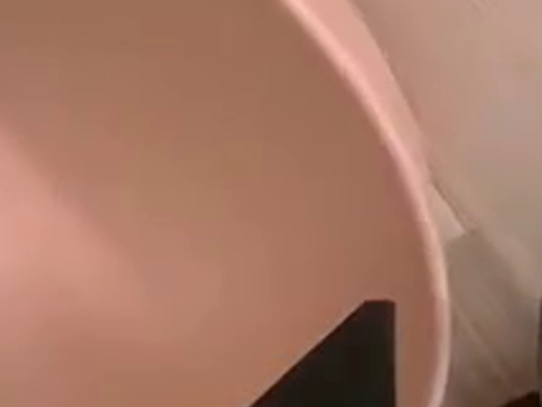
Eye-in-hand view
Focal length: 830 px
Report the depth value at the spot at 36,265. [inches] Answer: ~8.0 in
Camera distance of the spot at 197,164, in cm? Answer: ~18.6 cm
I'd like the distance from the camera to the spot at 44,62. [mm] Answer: ~183 mm
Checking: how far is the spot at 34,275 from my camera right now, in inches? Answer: ~8.0 in
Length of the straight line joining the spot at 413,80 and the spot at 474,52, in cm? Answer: ~1.6 cm
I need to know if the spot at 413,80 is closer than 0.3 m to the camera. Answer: yes
